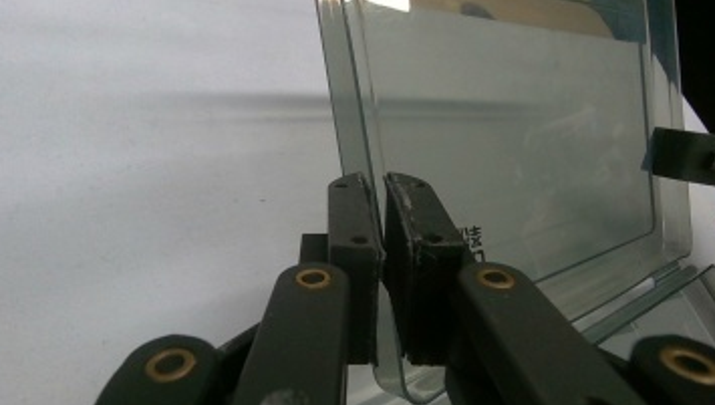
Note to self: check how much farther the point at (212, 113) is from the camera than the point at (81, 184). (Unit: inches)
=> 1.3
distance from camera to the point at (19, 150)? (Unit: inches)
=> 4.5
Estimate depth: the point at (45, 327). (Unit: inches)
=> 4.0
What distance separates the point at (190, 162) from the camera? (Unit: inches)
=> 5.6
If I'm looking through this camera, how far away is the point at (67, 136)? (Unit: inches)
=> 4.9
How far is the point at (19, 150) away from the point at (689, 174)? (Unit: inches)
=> 10.6
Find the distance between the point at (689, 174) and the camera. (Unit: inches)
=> 8.4
